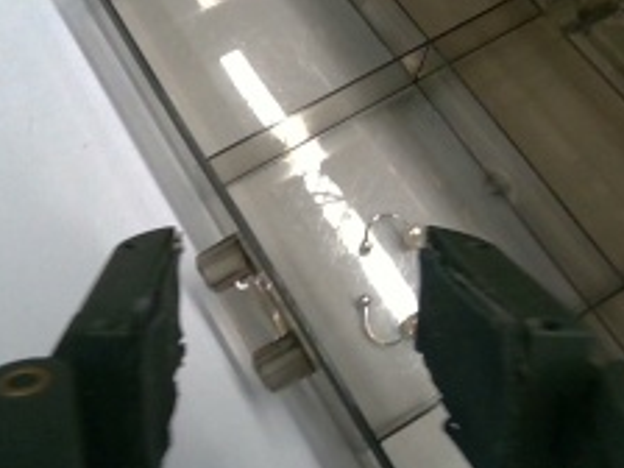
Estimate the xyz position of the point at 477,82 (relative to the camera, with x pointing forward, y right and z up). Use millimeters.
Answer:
(172, 45, 42)

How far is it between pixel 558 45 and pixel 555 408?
13.6 centimetres

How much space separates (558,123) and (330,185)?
64mm

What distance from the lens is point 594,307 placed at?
0.502 ft

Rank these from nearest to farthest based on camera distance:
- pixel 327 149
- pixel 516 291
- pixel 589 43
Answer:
pixel 516 291 → pixel 589 43 → pixel 327 149

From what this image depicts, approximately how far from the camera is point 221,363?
142 mm

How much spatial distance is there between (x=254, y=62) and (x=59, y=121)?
0.06 m

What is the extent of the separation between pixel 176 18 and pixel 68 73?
0.04 meters

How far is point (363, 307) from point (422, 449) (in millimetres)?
35

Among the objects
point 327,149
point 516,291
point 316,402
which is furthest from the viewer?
point 327,149

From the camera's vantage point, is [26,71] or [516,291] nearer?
[516,291]

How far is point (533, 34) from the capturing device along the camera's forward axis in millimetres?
178

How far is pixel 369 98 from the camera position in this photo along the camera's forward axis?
0.17 m

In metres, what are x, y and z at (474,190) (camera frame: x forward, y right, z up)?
(0.162, 0.042, 0.011)

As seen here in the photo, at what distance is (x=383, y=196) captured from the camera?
0.522ft

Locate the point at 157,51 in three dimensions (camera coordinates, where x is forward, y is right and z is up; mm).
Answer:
(169, -44, 52)

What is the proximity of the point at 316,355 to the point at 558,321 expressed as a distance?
0.06m

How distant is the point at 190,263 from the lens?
0.15 m

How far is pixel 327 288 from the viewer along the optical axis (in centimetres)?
15.0

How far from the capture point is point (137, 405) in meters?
0.07

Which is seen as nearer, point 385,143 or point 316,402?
point 316,402

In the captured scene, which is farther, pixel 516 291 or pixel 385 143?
pixel 385 143

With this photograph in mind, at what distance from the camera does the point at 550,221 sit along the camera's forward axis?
160 mm
